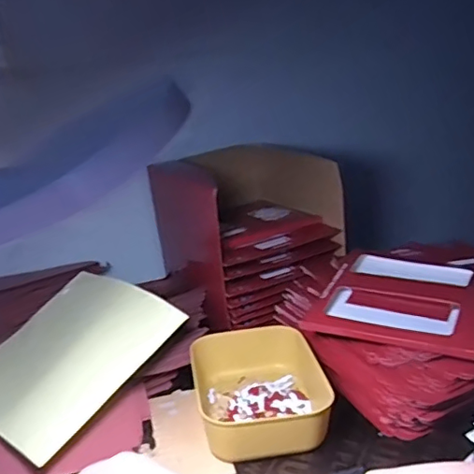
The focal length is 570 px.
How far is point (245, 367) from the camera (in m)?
0.622
